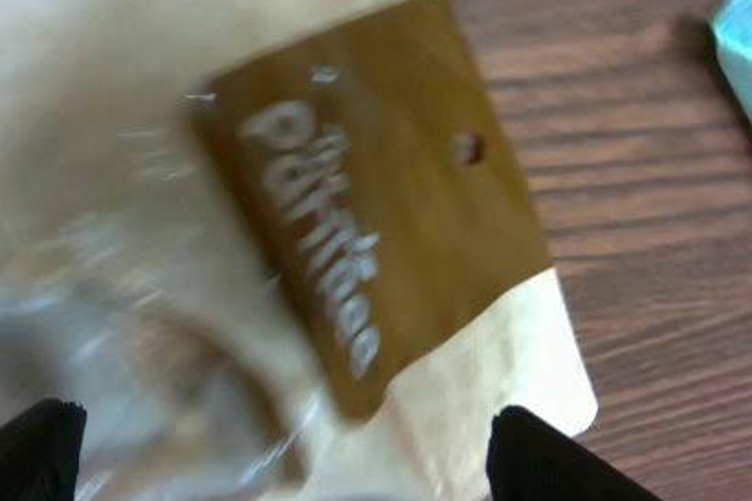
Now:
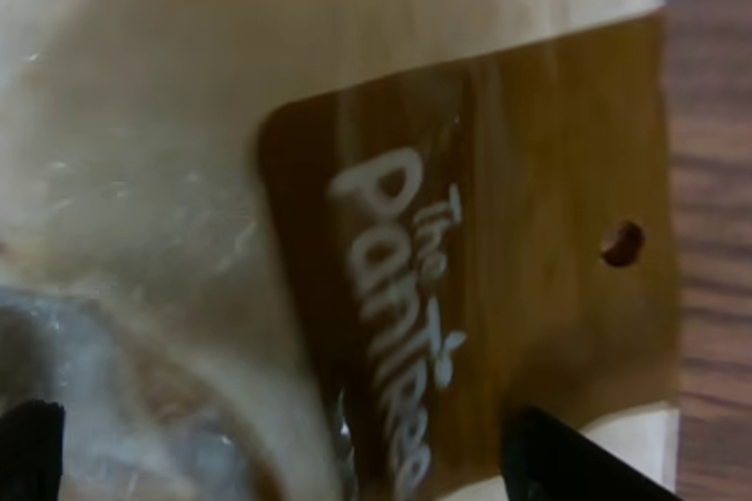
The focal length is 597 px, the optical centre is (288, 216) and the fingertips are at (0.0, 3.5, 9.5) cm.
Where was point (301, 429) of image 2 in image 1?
[272, 329]
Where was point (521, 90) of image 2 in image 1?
[360, 47]
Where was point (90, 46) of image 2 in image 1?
[41, 83]
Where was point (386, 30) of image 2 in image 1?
[251, 20]
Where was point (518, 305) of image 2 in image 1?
[411, 209]
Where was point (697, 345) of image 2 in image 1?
[551, 218]
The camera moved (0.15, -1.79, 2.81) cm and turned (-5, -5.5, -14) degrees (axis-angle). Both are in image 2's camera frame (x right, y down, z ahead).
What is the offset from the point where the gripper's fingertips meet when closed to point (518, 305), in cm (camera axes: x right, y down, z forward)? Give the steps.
Match in image 1: (411, 209)
Lens distortion: small
Without the rotation = (411, 209) rotated by (5, 5.5, 14) degrees = (476, 194)
Shift in y = 194 − 305 = -111 px
Pixels from centre = 194 − 216 = -22 px
Depth = (focal length × move down − pixels from centre × move ahead) ÷ shift = (597 × (-1.79) − (-22) × 2.81) ÷ (-111) = (-1068.63 − (-61.82)) ÷ (-111) = -1006.81 ÷ (-111) = 9.1 cm
Right of the camera = (x − centre x) × depth ÷ focal length = (518 − 288) × 9.1 ÷ 597 = 3.5 cm
Down from the camera = (y − centre y) × depth ÷ focal length = (305 − 216) × 9.1 ÷ 597 = 1.4 cm
From the fingertips = (right, down, depth) − fingertips = (3.5, 1.4, 9.1) − (0.0, 3.5, 9.5) = (3.5, -2.1, -0.4) cm
Between the fingers? no
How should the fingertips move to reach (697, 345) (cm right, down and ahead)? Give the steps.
Match in image 1: (551, 218)
Lens distortion: small
Without the rotation = (551, 218) rotated by (5, 5.5, 14) degrees = (619, 239)
Shift in y = 239 − 345 = -106 px
Pixels from centre = 239 − 216 = 23 px
Depth = (focal length × move down − pixels from centre × move ahead) ÷ shift = (597 × (-1.79) − 23 × 2.81) ÷ (-106) = (-1068.63 − 64.63) ÷ (-106) = -1133.26 ÷ (-106) = 10.7 cm
Right of the camera = (x − centre x) × depth ÷ focal length = (697 − 288) × 10.7 ÷ 597 = 7.3 cm
Down from the camera = (y − centre y) × depth ÷ focal length = (345 − 216) × 10.7 ÷ 597 = 2.3 cm
From the fingertips = (right, down, depth) − fingertips = (7.3, 2.3, 10.7) − (0.0, 3.5, 9.5) = (7.3, -1.2, 1.2) cm
Between the fingers? no
